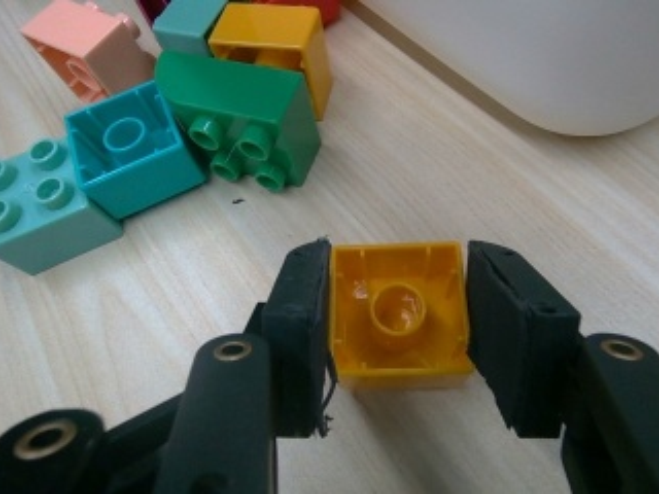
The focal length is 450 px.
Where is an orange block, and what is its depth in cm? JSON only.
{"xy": [398, 297], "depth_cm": 9.2}
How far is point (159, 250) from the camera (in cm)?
14.1
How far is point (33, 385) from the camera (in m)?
0.125
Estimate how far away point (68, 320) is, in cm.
13.3
